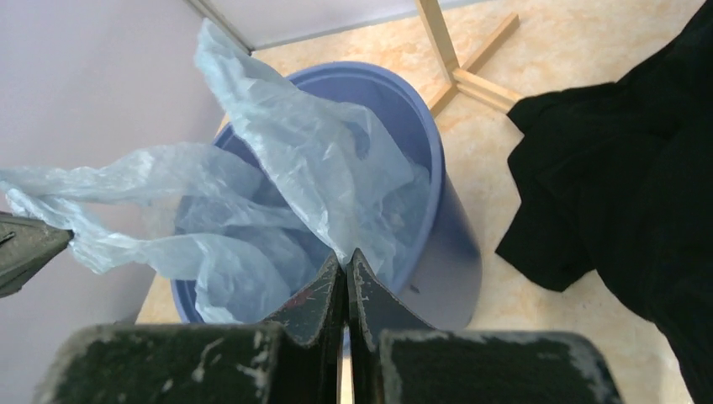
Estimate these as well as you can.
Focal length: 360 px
Q: Say which is nearer to the lens: the spot at (139, 55) or the spot at (567, 337).
A: I'd say the spot at (567, 337).
Q: the spot at (510, 177) vs the spot at (131, 34), which is further away
A: The spot at (131, 34) is the farther one.
Q: Please verify whether the lens is less than 30 inches from the spot at (346, 68).
A: yes
Q: Depth estimate for the spot at (530, 130), please. Answer in inches.
A: The depth is 17.7 inches.
